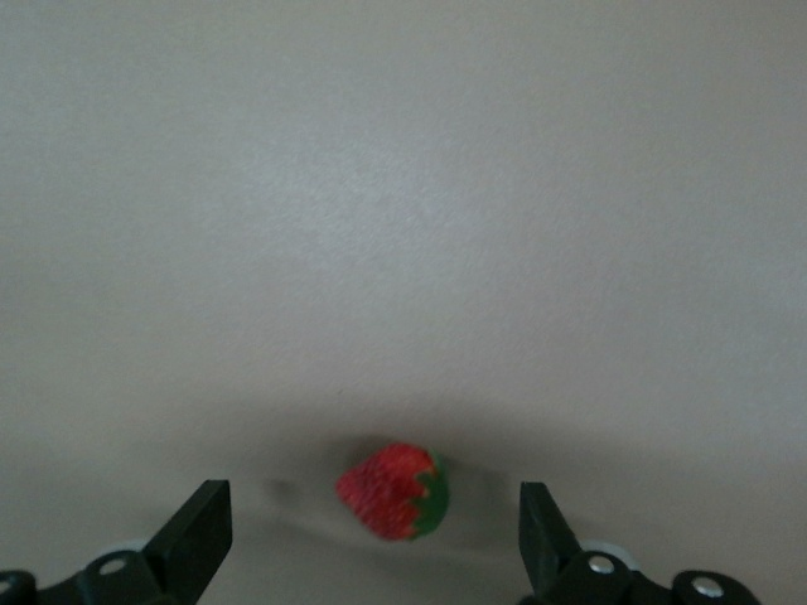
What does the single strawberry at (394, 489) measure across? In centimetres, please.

To grasp the single strawberry at (394, 489), the gripper must open about 3.3 cm.

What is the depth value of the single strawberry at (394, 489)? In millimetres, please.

Measured from the camera, the single strawberry at (394, 489) is 159 mm away.

